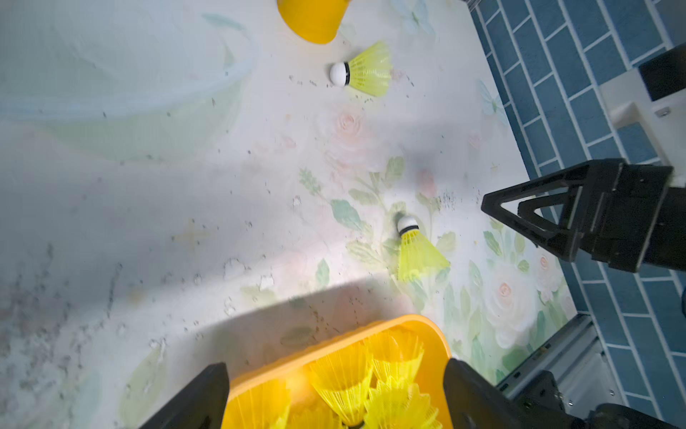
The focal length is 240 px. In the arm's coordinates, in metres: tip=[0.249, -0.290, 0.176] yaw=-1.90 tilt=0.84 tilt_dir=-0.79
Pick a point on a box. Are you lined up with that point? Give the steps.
Box: pixel (334, 344)
Where the gripper would land if it went straight down: (261, 324)
Error right in the image ≈ 0.048 m
Error up in the image ≈ -0.011 m
Image right, in the arm's axes = (cos(yaw), sin(yaw)) = (cos(-1.90), sin(-1.90)) = (-0.323, -0.946)
Image up, in the arm's axes = (-sin(yaw), cos(yaw)) = (0.946, -0.323)
Move = error right * image right + error up * image up = 0.048 * (-0.323, -0.946) + (-0.011) * (0.946, -0.323) = (-0.026, -0.042) m
Goal = tip + move = (0.249, -0.290) + (-0.026, -0.042) = (0.223, -0.332) m
Distance to move = sqrt((-0.026)^2 + (-0.042)^2) = 0.049 m
Lined up (within 0.02 m)? 0.049 >= 0.02, so no
